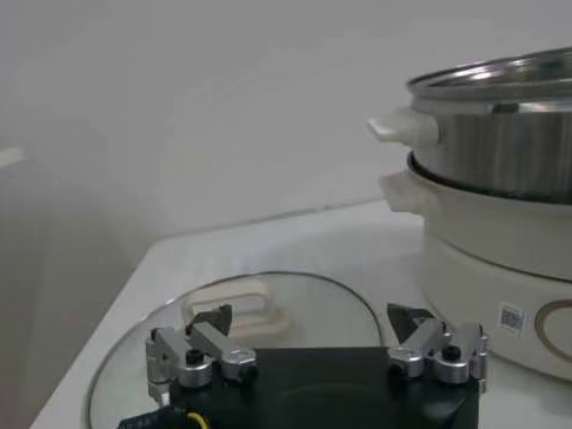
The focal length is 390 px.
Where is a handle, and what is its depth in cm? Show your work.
Pixel: (406, 126)
Opposite edges: (368, 126), (438, 126)
Size in pixels = 438 - 368 = 70 px
Actual size: about 5.7 cm
Depth = focal length * actual size / size in pixels = 390 * 5.7 / 70 = 31.8 cm
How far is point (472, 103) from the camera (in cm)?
25.4
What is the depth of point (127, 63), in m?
0.595
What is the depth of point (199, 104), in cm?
62.6
